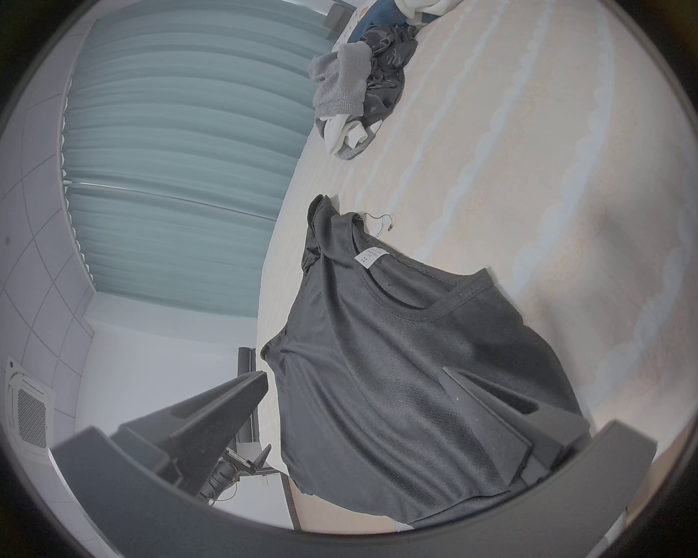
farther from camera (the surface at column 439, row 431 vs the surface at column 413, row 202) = The surface at column 413, row 202.
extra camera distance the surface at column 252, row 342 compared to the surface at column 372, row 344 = 220.3 centimeters.
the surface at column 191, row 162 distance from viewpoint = 105.4 centimeters.
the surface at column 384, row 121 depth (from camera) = 24.1 centimeters.
